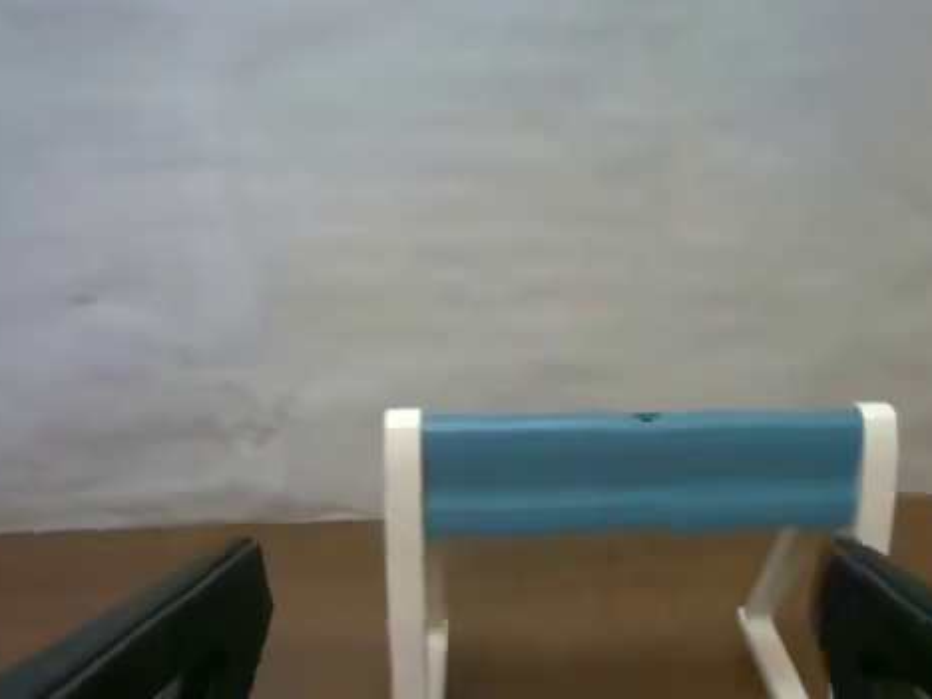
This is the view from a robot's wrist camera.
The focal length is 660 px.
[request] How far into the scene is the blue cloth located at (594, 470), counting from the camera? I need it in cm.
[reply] 37.6 cm
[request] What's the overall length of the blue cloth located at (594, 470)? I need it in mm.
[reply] 254 mm
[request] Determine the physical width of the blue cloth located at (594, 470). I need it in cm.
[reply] 6.9 cm
